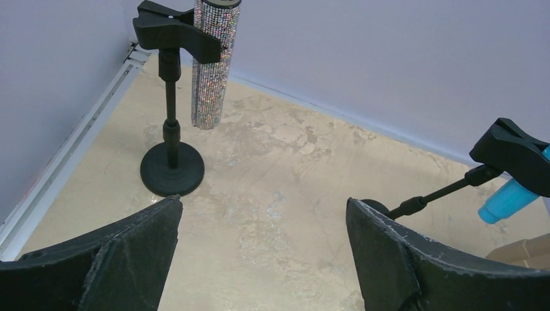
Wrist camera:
Relative to the gripper, which way, right or left in the camera view, is the silver microphone at <209, 93>'s sideways misalignment? left
If you faced the camera, which of your ears, left or right, would be farther from the black stand at <172, 163>? left
Would pushing the silver microphone at <209, 93> toward the gripper mean moving it leftward in the camera's view? no
If you ran np.fliplr on the photo, which side would the black stand at <172, 163> appear on, left or right? right
